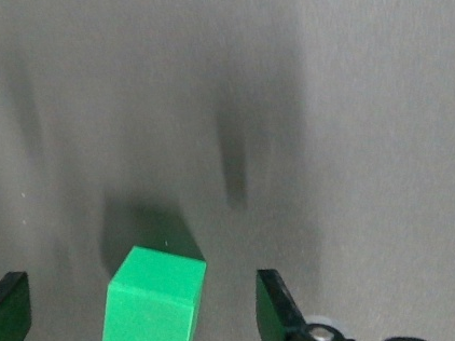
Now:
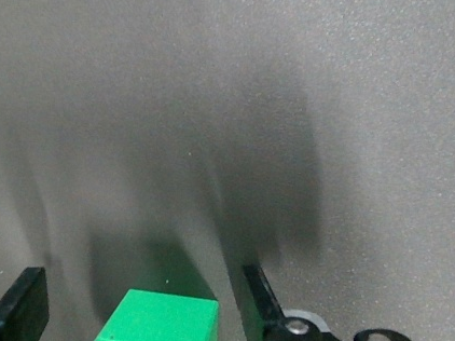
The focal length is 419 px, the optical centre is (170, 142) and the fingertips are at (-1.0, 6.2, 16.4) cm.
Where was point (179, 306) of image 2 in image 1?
[174, 264]
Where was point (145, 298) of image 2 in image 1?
[146, 253]
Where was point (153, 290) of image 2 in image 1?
[153, 248]
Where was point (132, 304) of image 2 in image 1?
[136, 257]
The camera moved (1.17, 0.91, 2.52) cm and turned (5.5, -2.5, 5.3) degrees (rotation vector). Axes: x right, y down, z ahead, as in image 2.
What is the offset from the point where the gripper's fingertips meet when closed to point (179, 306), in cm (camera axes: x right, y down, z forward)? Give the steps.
In image 1: (174, 264)
Lens distortion: small
Corrected for the turn = (174, 264) rotated by (-5.5, 2.5, -5.3) degrees = (206, 307)
Shift in x = 206 − 179 = 27 px
Pixels from centre = 206 − 170 = 36 px
Depth = (focal length × move right − pixels from centre × move ahead) ÷ shift = (419 × 1.17 − 36 × 2.52) ÷ 27 = (490.23 − 90.72) ÷ 27 = 399.51 ÷ 27 = 14.8 cm
Right of the camera = (x − centre x) × depth ÷ focal length = (179 − 170) × 14.8 ÷ 419 = 0.3 cm
Down from the camera = (y − centre y) × depth ÷ focal length = (306 − 142) × 14.8 ÷ 419 = 5.8 cm
Offset = (right, down, depth) − fingertips = (0.3, 5.8, 14.8) − (-1.0, 6.2, 16.4) = (1.3, -0.4, -1.6) cm
Between the fingers? yes
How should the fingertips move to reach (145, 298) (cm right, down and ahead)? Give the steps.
In image 1: (146, 253)
Lens distortion: small
Corrected for the turn = (146, 253) rotated by (-5.5, 2.5, -5.3) degrees = (176, 298)
Shift in x = 176 − 145 = 31 px
Pixels from centre = 176 − 170 = 6 px
Depth = (focal length × move right − pixels from centre × move ahead) ÷ shift = (419 × 1.17 − 6 × 2.52) ÷ 31 = (490.23 − 15.12) ÷ 31 = 475.11 ÷ 31 = 15.3 cm
Right of the camera = (x − centre x) × depth ÷ focal length = (145 − 170) × 15.3 ÷ 419 = -0.9 cm
Down from the camera = (y − centre y) × depth ÷ focal length = (298 − 142) × 15.3 ÷ 419 = 5.7 cm
Offset = (right, down, depth) − fingertips = (-0.9, 5.7, 15.3) − (-1.0, 6.2, 16.4) = (0.1, -0.5, -1.1) cm
Between the fingers? yes
